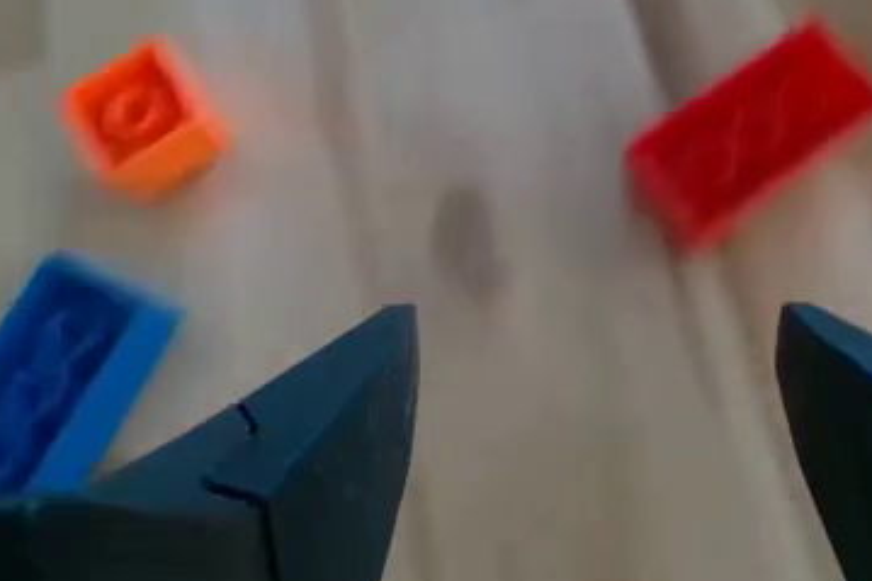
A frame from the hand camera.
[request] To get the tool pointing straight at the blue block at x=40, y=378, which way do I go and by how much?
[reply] Left by 132 millimeters, then down by 52 millimeters.
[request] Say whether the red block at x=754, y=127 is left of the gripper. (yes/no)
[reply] No.
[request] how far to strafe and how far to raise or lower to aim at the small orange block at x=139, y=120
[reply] Left by 121 millimeters, then up by 0 millimeters.
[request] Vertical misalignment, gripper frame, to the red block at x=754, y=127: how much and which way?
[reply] Up by 2 millimeters.
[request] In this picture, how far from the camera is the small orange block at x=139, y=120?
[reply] 218 millimeters.
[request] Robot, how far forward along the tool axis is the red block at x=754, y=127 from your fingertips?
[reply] 103 millimeters.
